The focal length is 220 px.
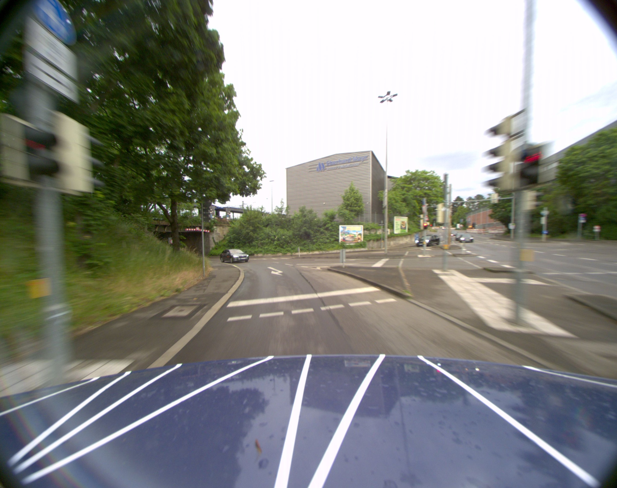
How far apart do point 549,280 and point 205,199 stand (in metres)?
13.4

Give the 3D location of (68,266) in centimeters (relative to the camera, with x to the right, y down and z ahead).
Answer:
(-628, 53, 563)

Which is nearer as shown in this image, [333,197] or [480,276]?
[480,276]

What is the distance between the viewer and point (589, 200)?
29694 millimetres

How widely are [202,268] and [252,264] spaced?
870 cm

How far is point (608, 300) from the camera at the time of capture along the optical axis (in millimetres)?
5357

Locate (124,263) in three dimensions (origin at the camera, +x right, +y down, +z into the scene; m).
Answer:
(-5.85, 0.54, 6.85)

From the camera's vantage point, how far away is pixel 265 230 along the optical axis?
35731 millimetres

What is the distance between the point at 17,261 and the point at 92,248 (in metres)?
1.32

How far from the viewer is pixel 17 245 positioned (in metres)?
5.83

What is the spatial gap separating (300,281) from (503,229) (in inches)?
3329

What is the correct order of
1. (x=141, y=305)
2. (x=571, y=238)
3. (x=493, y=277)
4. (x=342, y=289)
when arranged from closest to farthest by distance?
(x=141, y=305) → (x=342, y=289) → (x=493, y=277) → (x=571, y=238)

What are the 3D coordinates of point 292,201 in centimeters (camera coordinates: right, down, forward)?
(-377, -960, 4629)

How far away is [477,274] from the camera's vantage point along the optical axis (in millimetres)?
9690

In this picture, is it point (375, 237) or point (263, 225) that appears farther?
point (263, 225)

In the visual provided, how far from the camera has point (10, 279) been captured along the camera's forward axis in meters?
4.74

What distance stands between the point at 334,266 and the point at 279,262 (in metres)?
6.09

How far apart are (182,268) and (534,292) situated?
13.6m

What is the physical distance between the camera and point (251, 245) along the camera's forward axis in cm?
3506

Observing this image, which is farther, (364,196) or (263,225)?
(364,196)

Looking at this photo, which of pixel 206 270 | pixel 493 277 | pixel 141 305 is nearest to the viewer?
pixel 141 305

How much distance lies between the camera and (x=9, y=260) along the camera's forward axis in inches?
195

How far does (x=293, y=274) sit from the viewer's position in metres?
11.8
